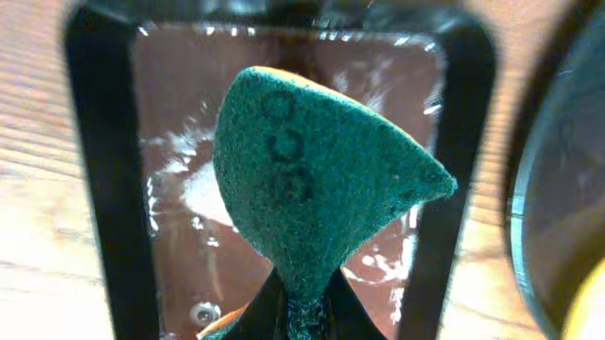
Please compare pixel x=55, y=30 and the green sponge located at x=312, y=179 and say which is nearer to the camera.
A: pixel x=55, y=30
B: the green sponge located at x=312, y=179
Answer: B
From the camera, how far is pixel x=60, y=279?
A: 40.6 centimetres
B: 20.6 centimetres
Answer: B
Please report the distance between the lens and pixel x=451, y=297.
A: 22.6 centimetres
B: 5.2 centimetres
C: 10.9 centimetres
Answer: A
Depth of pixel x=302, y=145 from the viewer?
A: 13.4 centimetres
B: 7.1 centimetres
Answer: B
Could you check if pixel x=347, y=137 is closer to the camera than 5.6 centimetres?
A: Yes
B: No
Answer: B
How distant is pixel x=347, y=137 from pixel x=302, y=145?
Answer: 1.1 centimetres
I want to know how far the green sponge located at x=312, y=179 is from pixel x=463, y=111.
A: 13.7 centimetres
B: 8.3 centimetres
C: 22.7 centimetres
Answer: A
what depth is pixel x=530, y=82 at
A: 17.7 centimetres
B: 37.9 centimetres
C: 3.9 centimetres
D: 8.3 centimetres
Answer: A
